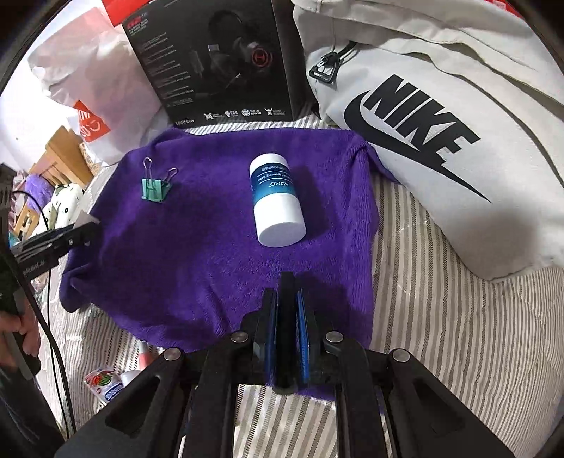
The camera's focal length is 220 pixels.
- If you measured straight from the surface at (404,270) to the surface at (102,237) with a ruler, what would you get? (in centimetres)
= 35.2
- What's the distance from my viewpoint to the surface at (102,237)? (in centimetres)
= 21.6
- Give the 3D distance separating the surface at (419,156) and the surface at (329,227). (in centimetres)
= 9.3
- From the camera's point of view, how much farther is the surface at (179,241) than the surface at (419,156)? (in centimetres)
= 6.3
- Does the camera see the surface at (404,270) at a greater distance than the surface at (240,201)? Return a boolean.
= False
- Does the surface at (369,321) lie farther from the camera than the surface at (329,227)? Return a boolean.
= False
